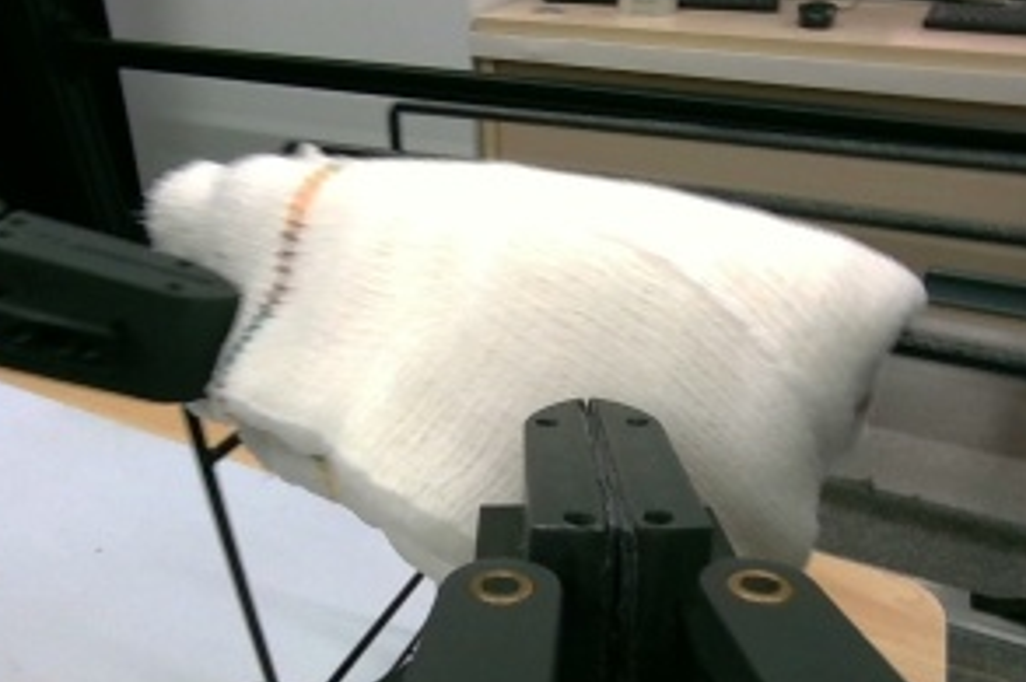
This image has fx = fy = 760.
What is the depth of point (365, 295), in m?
0.137
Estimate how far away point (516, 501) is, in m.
0.111
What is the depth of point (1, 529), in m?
0.458
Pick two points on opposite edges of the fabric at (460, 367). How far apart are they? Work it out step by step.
True span ≈ 11.7 cm
Edges: (225, 347), (867, 404)
Span in pixels = √((867 - 225)² + (404 - 347)²) = 645 px
